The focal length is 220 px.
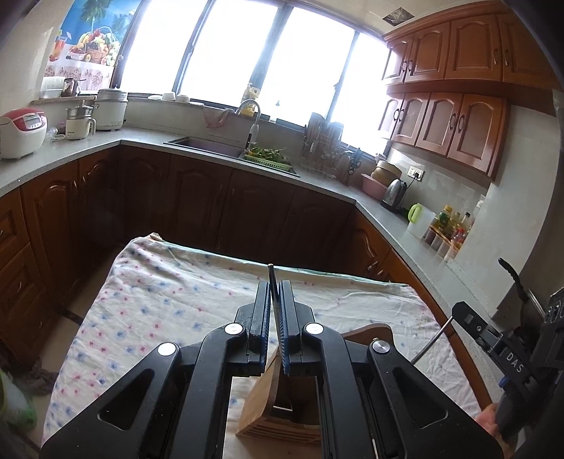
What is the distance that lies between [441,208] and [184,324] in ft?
4.857

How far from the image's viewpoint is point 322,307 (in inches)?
16.21

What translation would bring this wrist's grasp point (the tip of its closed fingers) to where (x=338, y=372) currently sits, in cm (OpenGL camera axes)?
(2.1, -0.9, 7.5)

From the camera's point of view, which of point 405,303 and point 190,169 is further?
point 190,169

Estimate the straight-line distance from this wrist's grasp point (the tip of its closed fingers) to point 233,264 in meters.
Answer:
0.320

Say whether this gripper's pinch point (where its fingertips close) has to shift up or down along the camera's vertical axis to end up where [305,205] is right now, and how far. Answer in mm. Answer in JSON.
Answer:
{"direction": "up", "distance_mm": 182}

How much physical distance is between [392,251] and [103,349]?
942 millimetres

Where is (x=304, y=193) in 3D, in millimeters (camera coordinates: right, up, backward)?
(179, 207, -1164)

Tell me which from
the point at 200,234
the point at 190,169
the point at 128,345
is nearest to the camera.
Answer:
the point at 128,345

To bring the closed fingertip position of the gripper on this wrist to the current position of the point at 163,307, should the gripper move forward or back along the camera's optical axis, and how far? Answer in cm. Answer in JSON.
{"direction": "forward", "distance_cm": 16.7}

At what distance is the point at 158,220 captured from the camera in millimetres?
1199

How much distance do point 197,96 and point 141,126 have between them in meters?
0.525

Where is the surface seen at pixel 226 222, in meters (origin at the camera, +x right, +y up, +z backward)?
(-0.258, 0.055, -1.232)

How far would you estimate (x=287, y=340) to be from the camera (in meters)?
0.077

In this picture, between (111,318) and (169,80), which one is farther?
(169,80)

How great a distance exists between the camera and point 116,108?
40.46 inches

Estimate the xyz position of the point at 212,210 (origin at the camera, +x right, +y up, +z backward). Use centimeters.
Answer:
(-33.4, 12.1, -119.2)

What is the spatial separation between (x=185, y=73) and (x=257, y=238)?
5.040 feet

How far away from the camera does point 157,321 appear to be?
27.2 cm

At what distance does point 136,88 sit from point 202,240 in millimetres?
1586

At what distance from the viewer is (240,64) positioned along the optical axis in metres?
1.396

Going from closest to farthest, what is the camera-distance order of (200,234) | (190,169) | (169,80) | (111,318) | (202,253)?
(111,318), (202,253), (190,169), (200,234), (169,80)

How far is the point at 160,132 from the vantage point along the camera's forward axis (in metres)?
1.352

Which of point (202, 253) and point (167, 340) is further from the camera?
point (202, 253)

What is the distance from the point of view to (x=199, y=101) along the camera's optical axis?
1.507m

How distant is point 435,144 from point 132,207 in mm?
1819

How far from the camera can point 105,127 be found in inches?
40.43
